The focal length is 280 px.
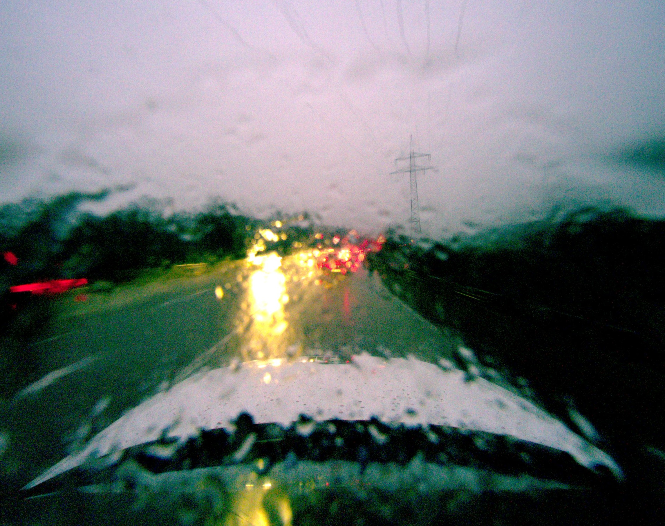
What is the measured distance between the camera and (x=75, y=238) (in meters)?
27.5

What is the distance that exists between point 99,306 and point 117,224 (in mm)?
32282

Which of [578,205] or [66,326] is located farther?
[578,205]

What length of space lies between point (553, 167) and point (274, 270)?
21470 mm

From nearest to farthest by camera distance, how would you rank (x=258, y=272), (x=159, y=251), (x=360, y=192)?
(x=159, y=251)
(x=360, y=192)
(x=258, y=272)

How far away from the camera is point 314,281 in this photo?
1368 centimetres

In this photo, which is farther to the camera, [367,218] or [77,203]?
[77,203]

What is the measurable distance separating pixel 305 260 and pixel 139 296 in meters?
40.7

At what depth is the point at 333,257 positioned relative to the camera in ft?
45.7

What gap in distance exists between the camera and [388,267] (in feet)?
59.8

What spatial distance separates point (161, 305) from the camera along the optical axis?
819 cm

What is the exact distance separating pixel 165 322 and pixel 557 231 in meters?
10.7

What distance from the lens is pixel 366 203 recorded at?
19956 mm

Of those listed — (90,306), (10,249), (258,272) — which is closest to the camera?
(90,306)

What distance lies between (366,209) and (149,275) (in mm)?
14351

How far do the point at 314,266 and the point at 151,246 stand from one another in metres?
9.70

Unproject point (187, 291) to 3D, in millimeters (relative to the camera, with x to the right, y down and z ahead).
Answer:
(-5713, 1082, 10987)

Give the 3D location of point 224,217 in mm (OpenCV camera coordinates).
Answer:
(-14432, -5955, 36874)

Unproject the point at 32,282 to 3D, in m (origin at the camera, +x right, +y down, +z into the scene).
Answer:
(-6.47, 0.41, 5.94)

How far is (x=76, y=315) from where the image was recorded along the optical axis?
22.1 feet

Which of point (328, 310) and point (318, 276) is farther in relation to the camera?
point (318, 276)

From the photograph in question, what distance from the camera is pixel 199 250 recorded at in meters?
21.0

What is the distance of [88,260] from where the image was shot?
11864 mm
